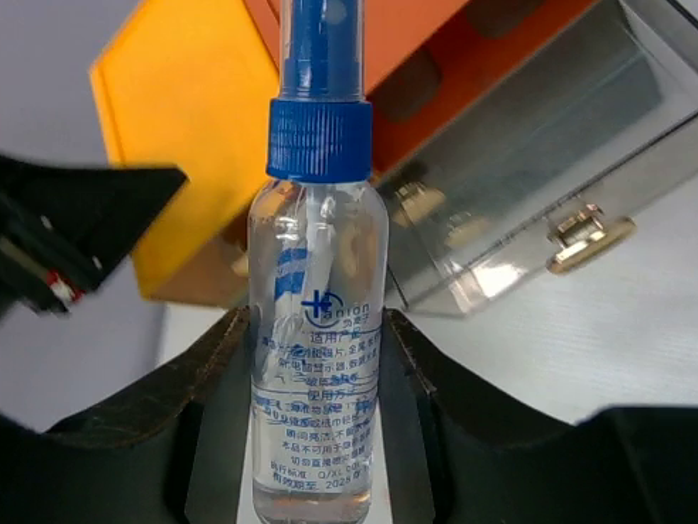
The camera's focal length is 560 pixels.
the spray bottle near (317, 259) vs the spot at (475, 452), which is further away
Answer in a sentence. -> Of the pair the spray bottle near (317, 259) and the spot at (475, 452), the one farther out is the spray bottle near (317, 259).
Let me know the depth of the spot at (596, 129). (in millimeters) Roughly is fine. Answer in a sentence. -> Along the camera's viewing axis, the spot at (596, 129) is 420 millimeters out.
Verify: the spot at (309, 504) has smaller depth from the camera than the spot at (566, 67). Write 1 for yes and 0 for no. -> 1
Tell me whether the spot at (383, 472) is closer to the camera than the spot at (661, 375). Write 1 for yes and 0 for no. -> 0
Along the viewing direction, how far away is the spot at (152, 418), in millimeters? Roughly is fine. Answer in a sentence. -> The z-distance from the camera to the spot at (152, 418) is 76 millimeters.
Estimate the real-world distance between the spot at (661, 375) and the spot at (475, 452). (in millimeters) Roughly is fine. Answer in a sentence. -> As the crow flies, the spot at (661, 375) to the spot at (475, 452) is 402 millimeters.
